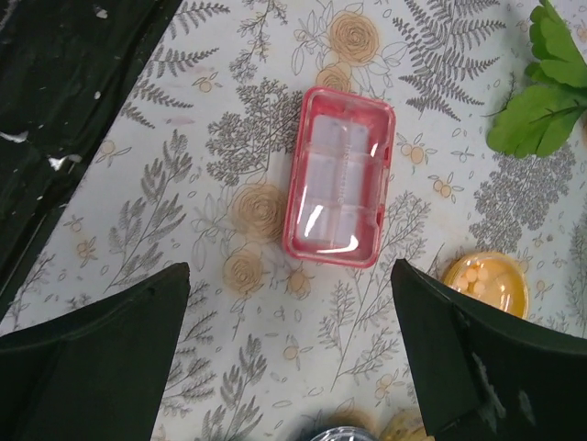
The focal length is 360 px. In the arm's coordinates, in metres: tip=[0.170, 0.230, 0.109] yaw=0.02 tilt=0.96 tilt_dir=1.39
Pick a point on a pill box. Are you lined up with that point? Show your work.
Pill box: pixel (341, 165)
Where the gripper would land if lowered vertically: (254, 261)
Gap right in the image ≈ 0.060 m
Gap up in the image ≈ 0.067 m
Image right, in the arm's axes = (cos(yaw), sin(yaw)) = (cos(0.02), sin(0.02)) = (1.000, 0.020)
Image up, in the arm's axes = (-sin(yaw), cos(yaw)) = (-0.020, 1.000)
Move = gap right × image right + gap up × image up = 0.060 × (1.000, 0.020) + 0.067 × (-0.020, 1.000) = (0.059, 0.068) m
Goal = tip + move = (0.170, 0.230) + (0.059, 0.068) = (0.229, 0.298) m
Distance to move = √(0.059² + 0.068²) = 0.090 m
Lined up (within 0.02 m)? 0.090 ≥ 0.02, so no
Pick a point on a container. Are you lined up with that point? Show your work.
Container: pixel (490, 277)
Where the gripper would land if lowered vertically: (254, 261)
Gap right in the image ≈ 0.181 m
Gap up in the image ≈ -0.015 m
Image right, in the arm's axes = (cos(yaw), sin(yaw)) = (cos(0.02), sin(0.02)) = (1.000, 0.020)
Image up, in the arm's axes = (-sin(yaw), cos(yaw)) = (-0.020, 1.000)
Move = gap right × image right + gap up × image up = 0.181 × (1.000, 0.020) + (-0.015) × (-0.020, 1.000) = (0.181, -0.011) m
Goal = tip + move = (0.170, 0.230) + (0.181, -0.011) = (0.351, 0.219) m
Distance to move = √(0.181² + (-0.011)²) = 0.181 m
Lined up (within 0.02 m)? 0.181 ≥ 0.02, so no
